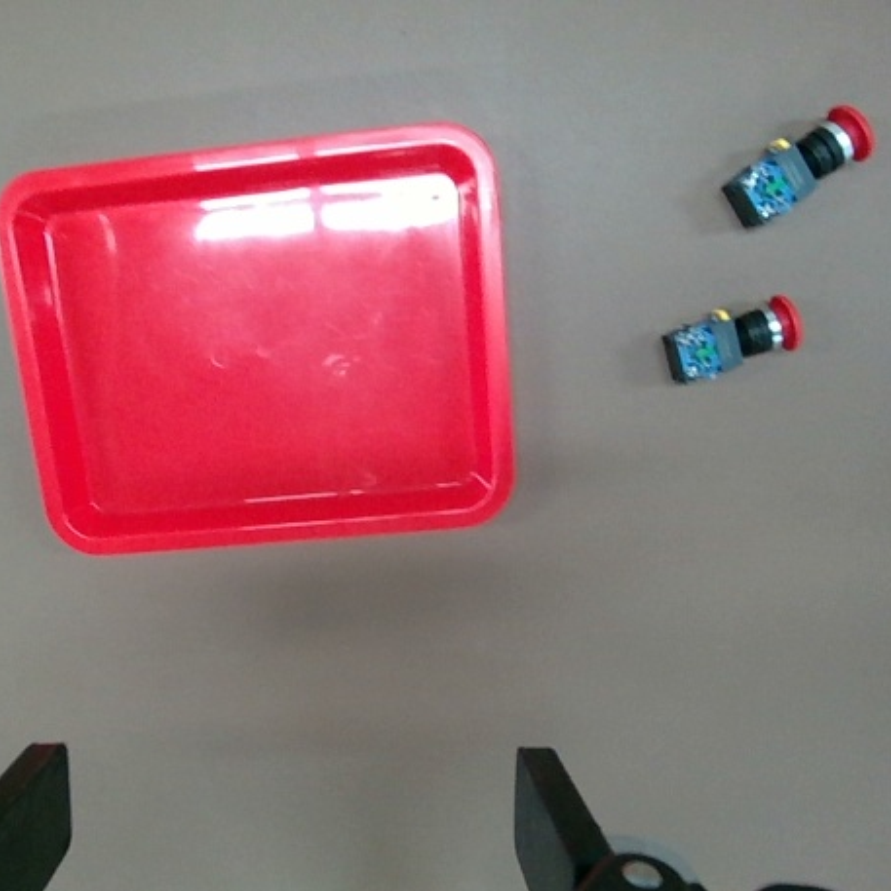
I'm curious how wide the red tray is. Roughly is fine. -> around 33 centimeters
